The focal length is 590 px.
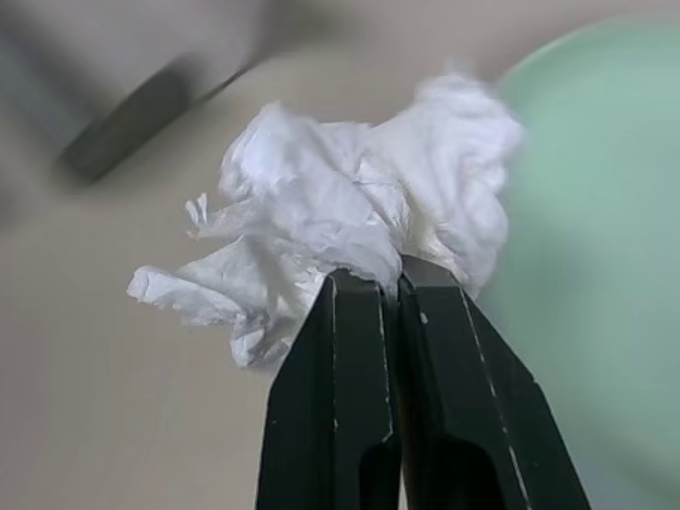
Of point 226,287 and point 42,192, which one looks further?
point 42,192

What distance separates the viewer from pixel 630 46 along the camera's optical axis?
0.24 m

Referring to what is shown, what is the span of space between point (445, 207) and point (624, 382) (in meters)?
0.13

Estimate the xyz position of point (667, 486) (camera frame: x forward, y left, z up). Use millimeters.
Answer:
(193, -103, -73)

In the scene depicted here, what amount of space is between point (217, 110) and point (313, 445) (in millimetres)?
175

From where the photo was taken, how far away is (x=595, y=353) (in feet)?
0.67

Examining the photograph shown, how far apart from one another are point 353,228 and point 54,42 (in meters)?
0.16

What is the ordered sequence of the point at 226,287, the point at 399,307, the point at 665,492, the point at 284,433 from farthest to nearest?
the point at 665,492
the point at 226,287
the point at 399,307
the point at 284,433

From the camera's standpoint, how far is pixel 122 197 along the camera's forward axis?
0.20 m

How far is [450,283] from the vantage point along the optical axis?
84mm

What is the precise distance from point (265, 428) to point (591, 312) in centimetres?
17.1

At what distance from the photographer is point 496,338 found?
0.248ft

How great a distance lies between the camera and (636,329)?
20.9 centimetres

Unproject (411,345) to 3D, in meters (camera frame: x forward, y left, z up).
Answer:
(0.077, -0.009, -0.012)

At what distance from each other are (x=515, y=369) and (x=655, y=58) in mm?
226

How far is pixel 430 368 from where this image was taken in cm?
7.0

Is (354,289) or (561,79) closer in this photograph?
(354,289)

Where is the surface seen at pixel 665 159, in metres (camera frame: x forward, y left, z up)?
(0.232, -0.128, 0.038)

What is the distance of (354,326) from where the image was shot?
7.5 centimetres

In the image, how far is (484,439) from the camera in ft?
0.21

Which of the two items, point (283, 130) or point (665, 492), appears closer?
point (283, 130)

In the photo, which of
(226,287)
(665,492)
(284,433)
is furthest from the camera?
(665,492)
